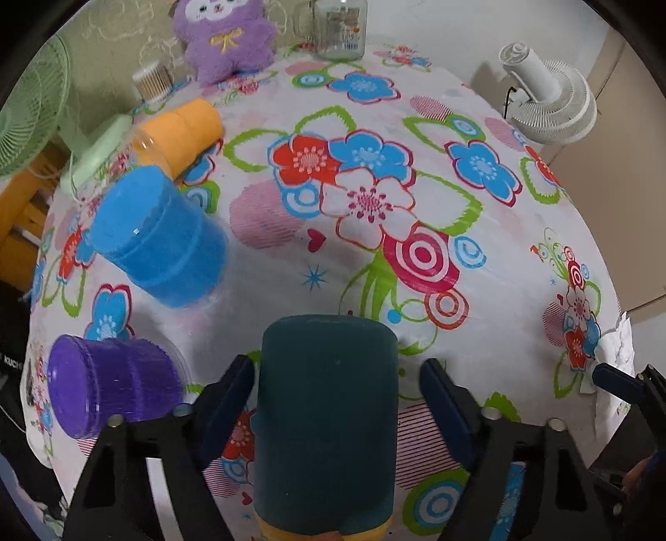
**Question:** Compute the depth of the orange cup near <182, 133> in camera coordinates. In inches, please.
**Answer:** Approximately 6.1 in.

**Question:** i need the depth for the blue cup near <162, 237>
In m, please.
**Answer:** Approximately 0.100 m.

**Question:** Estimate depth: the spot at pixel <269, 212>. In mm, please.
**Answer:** Approximately 177 mm.

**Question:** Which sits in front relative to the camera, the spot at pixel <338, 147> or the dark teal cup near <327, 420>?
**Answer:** The dark teal cup near <327, 420>.

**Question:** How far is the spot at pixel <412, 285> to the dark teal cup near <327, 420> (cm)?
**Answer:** Approximately 10.3 cm.

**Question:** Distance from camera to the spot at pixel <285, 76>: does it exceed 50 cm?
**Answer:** No.

